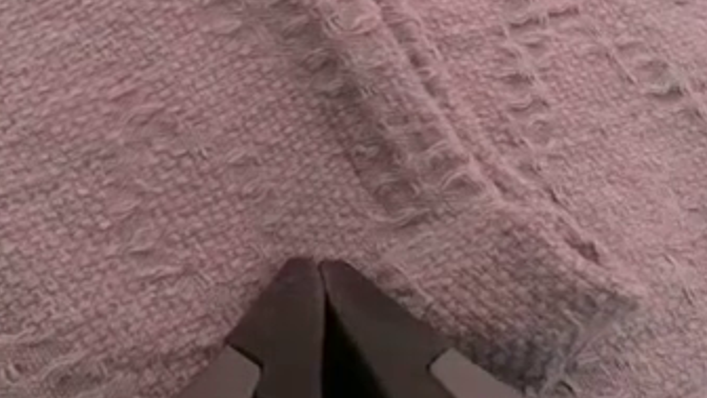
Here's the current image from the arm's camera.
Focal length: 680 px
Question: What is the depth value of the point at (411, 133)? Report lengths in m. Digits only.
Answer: 0.125

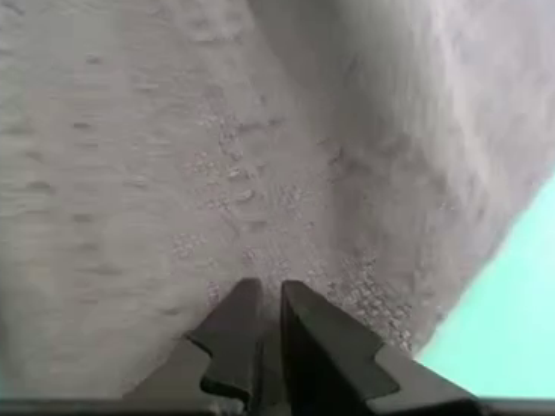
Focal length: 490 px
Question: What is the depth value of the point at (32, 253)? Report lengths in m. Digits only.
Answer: 0.100

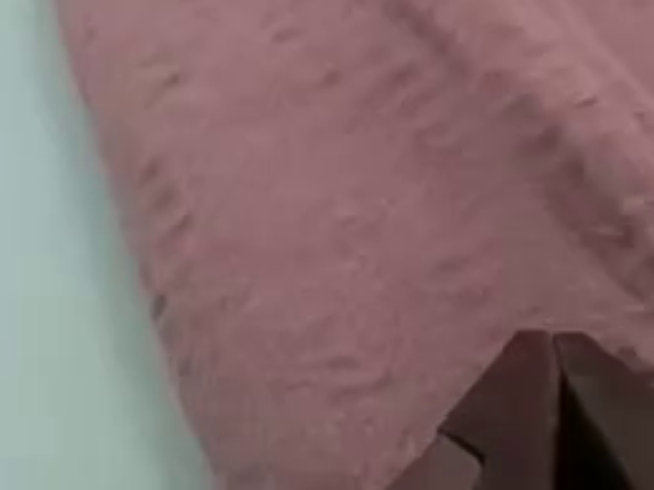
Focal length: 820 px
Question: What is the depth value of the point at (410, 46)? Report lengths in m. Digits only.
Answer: 0.143

